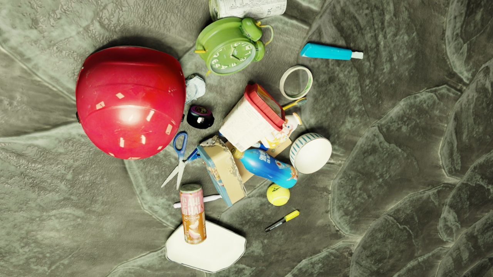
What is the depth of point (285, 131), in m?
0.85
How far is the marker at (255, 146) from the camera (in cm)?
88.3
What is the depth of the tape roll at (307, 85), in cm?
86.5
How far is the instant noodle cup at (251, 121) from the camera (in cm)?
80.4
